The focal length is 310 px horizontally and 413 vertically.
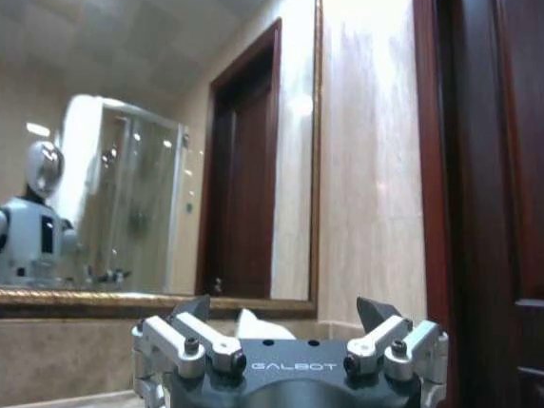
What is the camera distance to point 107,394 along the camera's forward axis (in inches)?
25.94

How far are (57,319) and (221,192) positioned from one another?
127.5cm

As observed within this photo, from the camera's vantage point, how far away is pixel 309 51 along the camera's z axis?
1.36 metres

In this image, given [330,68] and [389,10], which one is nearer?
[389,10]

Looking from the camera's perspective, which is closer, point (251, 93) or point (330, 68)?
point (330, 68)

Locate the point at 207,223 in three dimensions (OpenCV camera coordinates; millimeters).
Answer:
(-389, 86, 1886)

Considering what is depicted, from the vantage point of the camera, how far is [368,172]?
3.604 feet

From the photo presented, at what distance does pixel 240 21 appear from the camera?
189.0 cm

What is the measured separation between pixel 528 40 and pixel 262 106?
1103 millimetres

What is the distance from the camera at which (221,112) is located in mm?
2001

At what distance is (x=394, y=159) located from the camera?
40.69 inches

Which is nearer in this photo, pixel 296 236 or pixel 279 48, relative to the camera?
pixel 296 236

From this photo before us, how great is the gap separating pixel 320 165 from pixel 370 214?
0.28 metres

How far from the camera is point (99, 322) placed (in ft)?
2.19

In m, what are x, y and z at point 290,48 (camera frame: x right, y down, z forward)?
(0.090, -0.557, 1.475)

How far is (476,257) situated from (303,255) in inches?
22.26

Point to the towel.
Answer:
(259, 325)

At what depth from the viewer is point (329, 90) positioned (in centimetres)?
128.1
